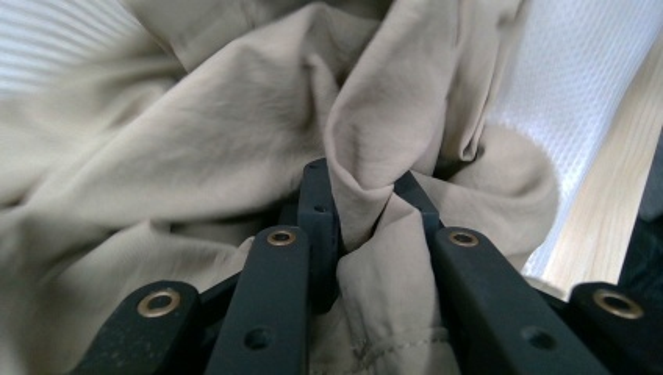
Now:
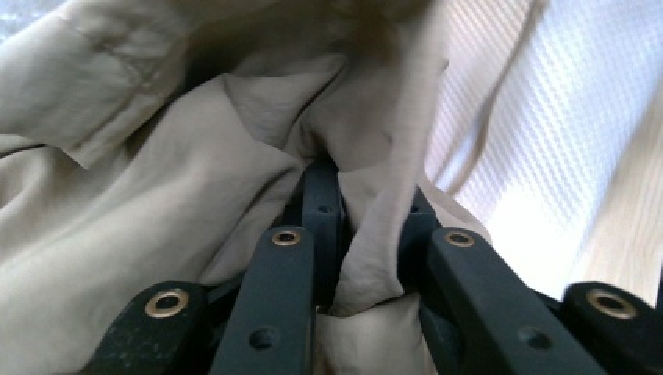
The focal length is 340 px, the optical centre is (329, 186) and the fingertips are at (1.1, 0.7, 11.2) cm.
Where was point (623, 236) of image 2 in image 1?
[612, 165]
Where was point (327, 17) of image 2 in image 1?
out of view
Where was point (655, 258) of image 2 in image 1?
[638, 184]
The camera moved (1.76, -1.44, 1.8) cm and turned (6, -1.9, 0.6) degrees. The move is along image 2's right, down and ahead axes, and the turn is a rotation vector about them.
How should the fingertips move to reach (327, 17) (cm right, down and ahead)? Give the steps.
Match in image 1: out of view, so can't triangulate
Depth by eye ≈ 9.1 cm
Right of the camera = (x - centre x) · depth / focal length = (327 - 329) · 9.1 / 340 = -0.1 cm
Down from the camera = (y - centre y) · depth / focal length = (17 - 186) · 9.1 / 340 = -4.5 cm
From the fingertips = (right, down, depth) - fingertips = (-0.1, -4.5, 9.1) - (1.1, 0.7, 11.2) = (-1.2, -5.2, -2.1) cm
If I closed now, would that point be between the fingertips? no
